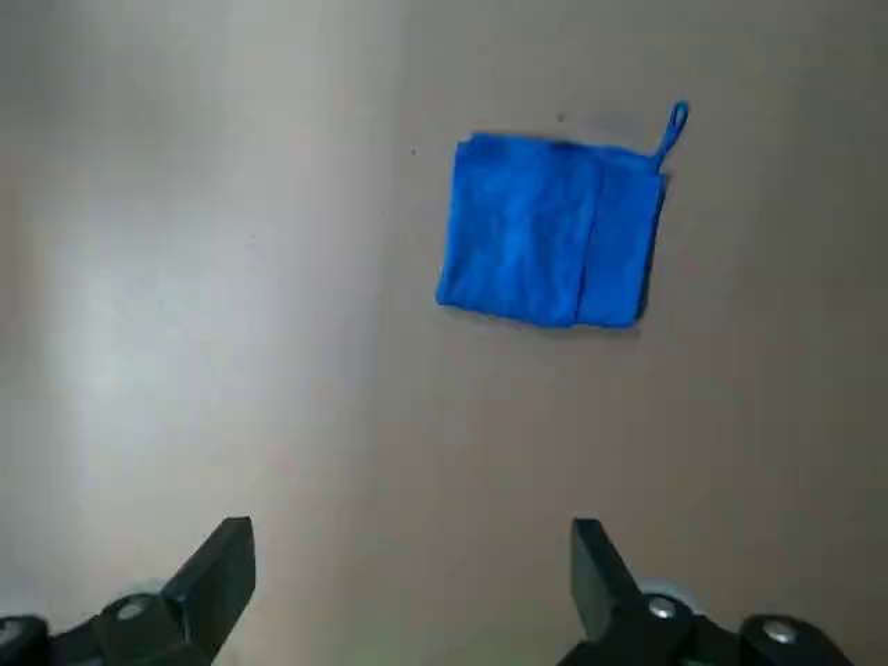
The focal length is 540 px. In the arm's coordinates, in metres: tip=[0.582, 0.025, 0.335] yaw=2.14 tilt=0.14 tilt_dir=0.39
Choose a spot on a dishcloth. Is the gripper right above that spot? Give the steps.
Dishcloth: pixel (554, 232)
Spot straight below the gripper: (446, 305)
Offset right in the image ~ 0.091 m
Offset up in the image ~ 0.063 m
Image right, in the arm's axes = (cos(yaw), sin(yaw)) = (cos(2.14), sin(2.14)) = (-0.539, 0.842)
Image up, in the arm's axes = (-sin(yaw), cos(yaw)) = (-0.842, -0.539)
Move = offset right * image right + offset up * image up = 0.091 * (-0.539, 0.842) + 0.063 * (-0.842, -0.539) = (-0.102, 0.043) m
New position = tip + move = (0.582, 0.025) + (-0.102, 0.043) = (0.480, 0.068) m
Length of the move = sqrt((-0.102)**2 + 0.043**2) = 0.111 m
Lined up (within 0.02 m)? 0.111 >= 0.02, so no
